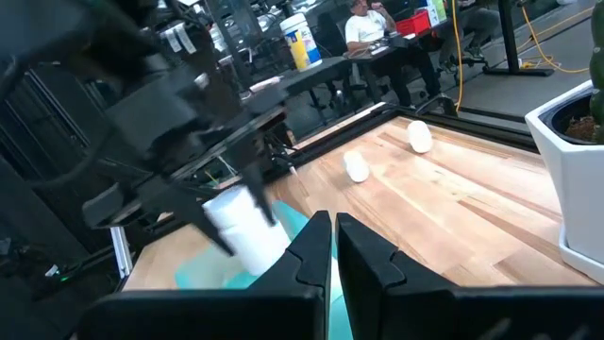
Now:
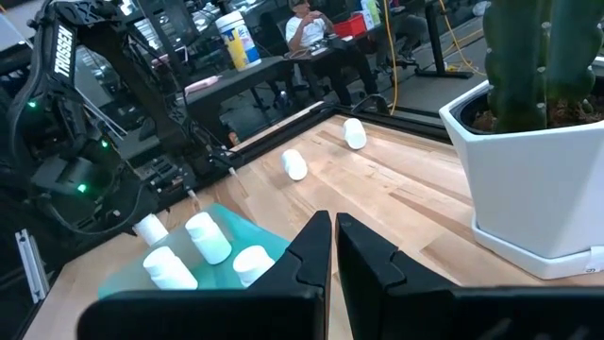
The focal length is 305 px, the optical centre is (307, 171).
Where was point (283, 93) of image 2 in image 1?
[339, 92]
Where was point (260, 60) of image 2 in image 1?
[320, 61]
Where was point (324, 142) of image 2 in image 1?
[386, 144]
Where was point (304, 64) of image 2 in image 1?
[363, 64]
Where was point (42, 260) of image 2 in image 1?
[127, 241]
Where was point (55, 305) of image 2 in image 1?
[136, 282]
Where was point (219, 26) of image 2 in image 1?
[283, 28]
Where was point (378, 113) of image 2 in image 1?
[446, 116]
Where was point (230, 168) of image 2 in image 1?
[291, 167]
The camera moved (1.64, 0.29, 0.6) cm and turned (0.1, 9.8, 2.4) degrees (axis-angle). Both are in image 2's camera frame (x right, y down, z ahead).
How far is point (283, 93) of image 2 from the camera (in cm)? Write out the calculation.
Same point in image 1: (339, 92)
Lens distortion: small
Corrected for the turn = (339, 92) rotated by (-0.1, -9.8, -2.4) degrees = (283, 93)
Disparity in x = 283 - 283 = 0 px, too small to triangulate
Depth by eye ≈ 362.5 cm
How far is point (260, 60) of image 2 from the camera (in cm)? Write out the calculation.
Same point in image 1: (320, 61)
Lens distortion: small
Corrected for the turn = (320, 61) rotated by (-0.1, -9.8, -2.4) degrees = (263, 61)
Disparity in x = 263 - 260 = 3 px, too small to triangulate
Depth by eye ≈ 129.2 cm
